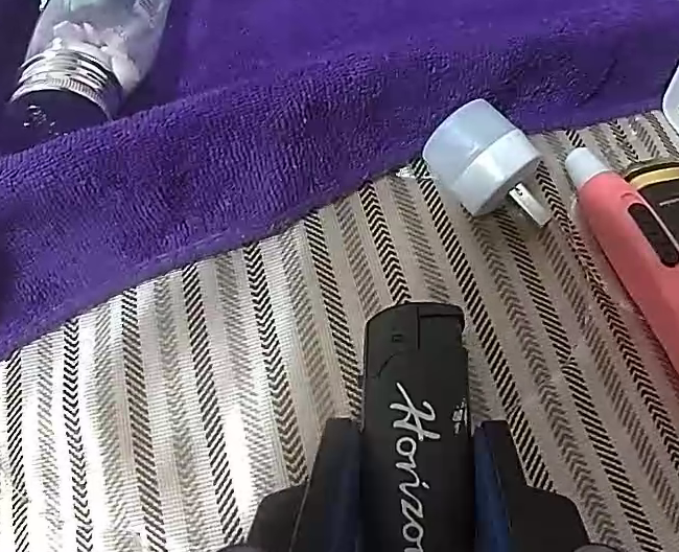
Prompt: Estimate, in the real 3D scene, the distance from the black lighter at (418, 472) to the point at (166, 493). Reply in plain English.
Response: Just about 0.052 m.

Prompt: In three-dimensional space, how far apart are the striped bedding at (5, 543) and the point at (420, 384)? Reply in plain English.
Response: ~0.096 m

Prompt: Using depth, how far is the point at (95, 256) from the point at (103, 104)? Reply in plain English.
Response: The distance is about 0.041 m.

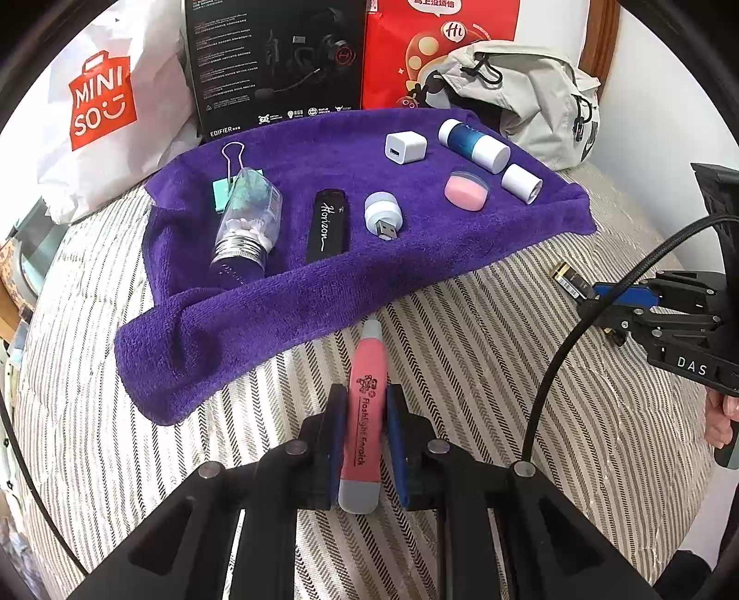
Prompt: Estimate, in the real 3D scene, the distance from the point at (400, 464) to the pink flashlight pen at (365, 416). Reply in plain English.
Response: Just about 0.038 m.

Prompt: In three-dimensional space, how far apart are the white charger at (405, 148) and the white cylinder at (522, 183)? Reply in plain English.
Response: ~0.111 m

Prompt: Using depth, how far is the USB light at (382, 215) from the black Horizon stick at (327, 226)? Reply in plain English.
Response: The distance is about 0.035 m.

